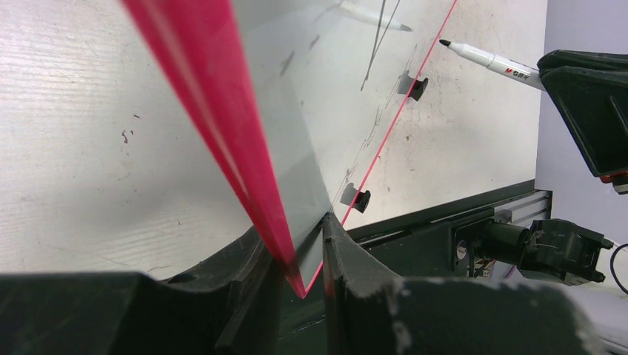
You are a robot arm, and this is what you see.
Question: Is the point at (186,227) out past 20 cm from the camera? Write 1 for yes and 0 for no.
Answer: 1

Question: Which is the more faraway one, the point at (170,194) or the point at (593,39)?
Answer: It would be the point at (593,39).

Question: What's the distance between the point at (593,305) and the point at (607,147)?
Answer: I get 59.4 cm.

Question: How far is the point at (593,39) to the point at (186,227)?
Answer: Estimated: 82.7 cm.

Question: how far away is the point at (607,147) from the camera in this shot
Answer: That's 20.2 cm.

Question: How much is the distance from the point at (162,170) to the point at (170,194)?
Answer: It comes to 1.9 cm.

